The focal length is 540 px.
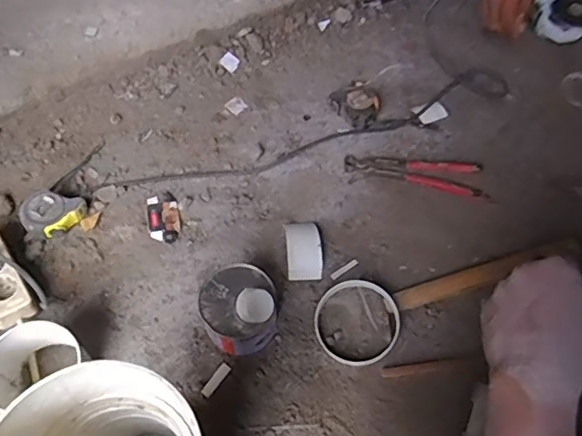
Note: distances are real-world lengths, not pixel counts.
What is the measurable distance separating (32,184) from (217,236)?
0.344 metres

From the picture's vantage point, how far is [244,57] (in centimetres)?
104.1

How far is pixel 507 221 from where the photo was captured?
2.811 feet

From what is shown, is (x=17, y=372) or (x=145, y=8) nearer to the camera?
(x=17, y=372)

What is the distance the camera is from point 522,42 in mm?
1002

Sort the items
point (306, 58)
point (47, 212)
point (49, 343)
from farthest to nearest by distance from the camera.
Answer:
point (306, 58) → point (47, 212) → point (49, 343)

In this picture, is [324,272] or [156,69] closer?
[324,272]

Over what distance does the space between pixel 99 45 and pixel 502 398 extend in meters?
0.899

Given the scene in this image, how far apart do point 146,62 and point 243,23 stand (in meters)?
0.203

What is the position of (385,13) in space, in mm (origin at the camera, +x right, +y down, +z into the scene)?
(191, -415, 1092)

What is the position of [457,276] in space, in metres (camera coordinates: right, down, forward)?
(0.246, 0.086, 0.795)

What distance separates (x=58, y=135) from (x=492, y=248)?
0.760 meters

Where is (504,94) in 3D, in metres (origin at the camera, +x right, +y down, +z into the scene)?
(0.396, -0.229, 0.997)

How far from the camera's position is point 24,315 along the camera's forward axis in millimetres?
755

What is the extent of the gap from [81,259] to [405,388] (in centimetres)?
51.9

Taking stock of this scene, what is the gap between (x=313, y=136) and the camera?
95.7cm

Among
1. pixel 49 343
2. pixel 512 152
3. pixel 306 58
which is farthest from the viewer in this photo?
pixel 306 58

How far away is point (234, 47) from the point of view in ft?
3.427

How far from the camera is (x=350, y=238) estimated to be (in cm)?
84.5

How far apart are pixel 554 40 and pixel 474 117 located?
249 mm

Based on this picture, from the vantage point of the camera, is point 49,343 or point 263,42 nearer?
point 49,343

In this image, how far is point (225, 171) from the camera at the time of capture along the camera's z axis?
3.000 ft

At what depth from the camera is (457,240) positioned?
83.0 cm
